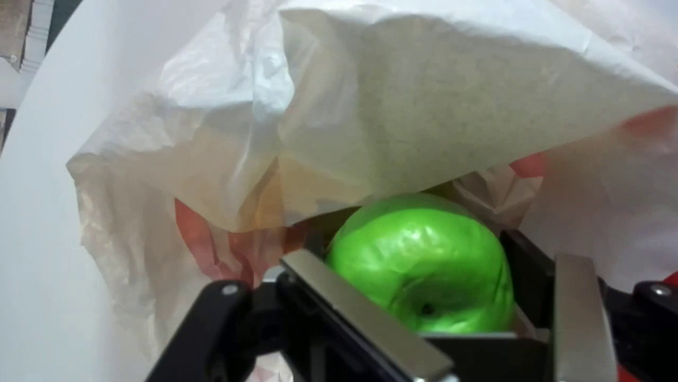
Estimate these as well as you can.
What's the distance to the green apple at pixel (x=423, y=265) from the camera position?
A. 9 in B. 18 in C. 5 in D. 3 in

C. 5 in

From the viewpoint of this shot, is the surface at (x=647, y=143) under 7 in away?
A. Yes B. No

A. Yes

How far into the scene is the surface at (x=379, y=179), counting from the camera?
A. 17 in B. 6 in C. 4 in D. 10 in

B. 6 in

